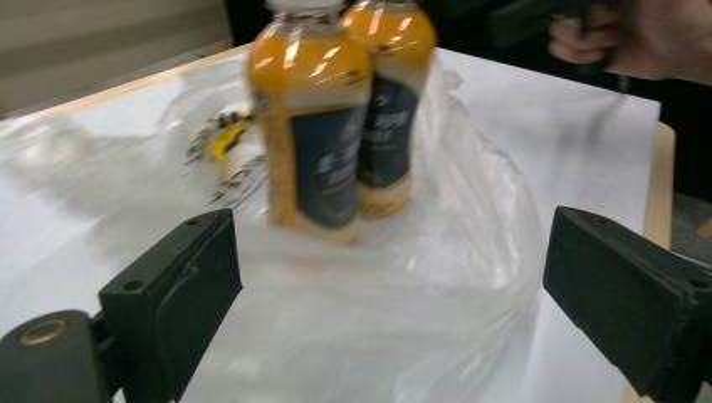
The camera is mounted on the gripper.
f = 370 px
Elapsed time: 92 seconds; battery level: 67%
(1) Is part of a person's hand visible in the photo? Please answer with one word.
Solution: Yes
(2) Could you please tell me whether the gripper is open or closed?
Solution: The gripper is open.
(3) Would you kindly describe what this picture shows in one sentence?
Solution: Two bottles with orange contents and dark labels stand with a translucent plastic bag on a white-topped table, with black gripper jaws in the foreground and a person's hand in the background.
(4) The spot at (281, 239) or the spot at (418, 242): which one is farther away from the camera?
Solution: The spot at (418, 242).
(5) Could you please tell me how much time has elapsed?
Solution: The elapsed time is 92 seconds.
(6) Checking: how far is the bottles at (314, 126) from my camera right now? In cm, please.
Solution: 17.0 centimetres.
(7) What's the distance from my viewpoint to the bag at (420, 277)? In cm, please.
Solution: 24.3 centimetres.
